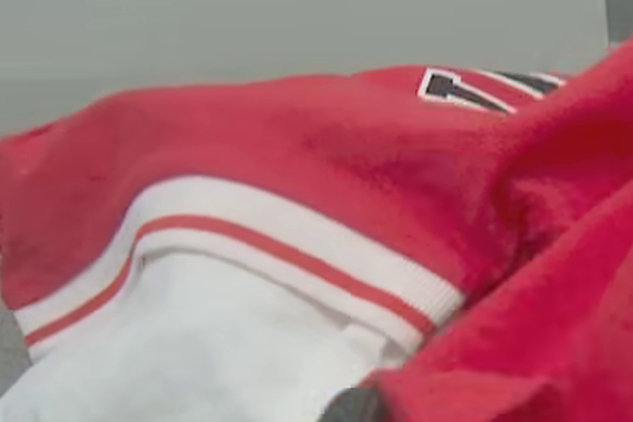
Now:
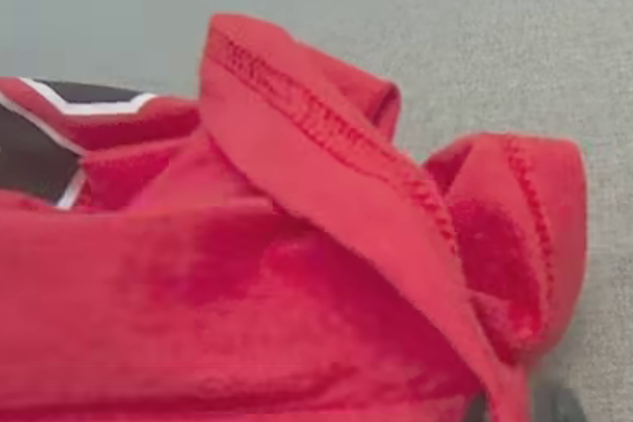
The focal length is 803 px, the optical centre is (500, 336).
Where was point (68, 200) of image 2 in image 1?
hidden
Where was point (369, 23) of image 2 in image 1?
out of view
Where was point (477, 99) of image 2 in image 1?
out of view
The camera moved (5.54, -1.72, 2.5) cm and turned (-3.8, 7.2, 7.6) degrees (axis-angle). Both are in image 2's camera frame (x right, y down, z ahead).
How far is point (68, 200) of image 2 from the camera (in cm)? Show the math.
Match in image 1: hidden, so can't triangulate
Depth by eye ≈ 18.2 cm
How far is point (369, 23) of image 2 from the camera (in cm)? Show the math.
Match in image 1: out of view, so can't triangulate
Depth by eye ≈ 32.6 cm
